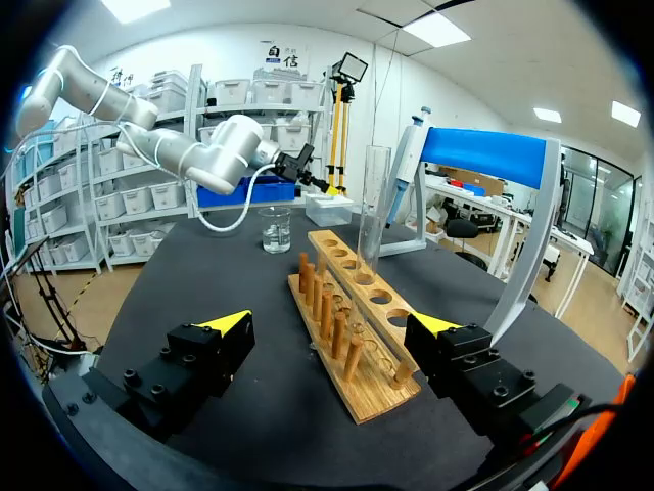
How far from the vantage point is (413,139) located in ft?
1.031

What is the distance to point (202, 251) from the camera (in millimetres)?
418

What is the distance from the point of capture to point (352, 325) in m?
0.228

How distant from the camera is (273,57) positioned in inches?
65.86

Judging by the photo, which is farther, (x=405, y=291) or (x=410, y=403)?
(x=405, y=291)

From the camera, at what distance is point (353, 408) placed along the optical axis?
0.463ft

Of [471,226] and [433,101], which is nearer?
[471,226]

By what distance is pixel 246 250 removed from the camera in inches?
17.33

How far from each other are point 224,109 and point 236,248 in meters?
1.513

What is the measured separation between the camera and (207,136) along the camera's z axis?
52.73 inches

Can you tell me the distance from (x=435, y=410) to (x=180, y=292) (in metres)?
0.384

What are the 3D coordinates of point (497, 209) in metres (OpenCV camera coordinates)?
(1.304, -0.234, 1.319)

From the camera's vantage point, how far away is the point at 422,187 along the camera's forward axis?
41.9 cm

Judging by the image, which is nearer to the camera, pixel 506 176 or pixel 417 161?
pixel 506 176

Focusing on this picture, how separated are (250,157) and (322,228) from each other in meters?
0.264

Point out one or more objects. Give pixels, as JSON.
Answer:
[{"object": "rack", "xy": [347, 327]}]

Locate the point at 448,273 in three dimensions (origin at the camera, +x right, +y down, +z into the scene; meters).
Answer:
(0.231, 0.069, 0.379)

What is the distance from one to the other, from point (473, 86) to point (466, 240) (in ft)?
9.328
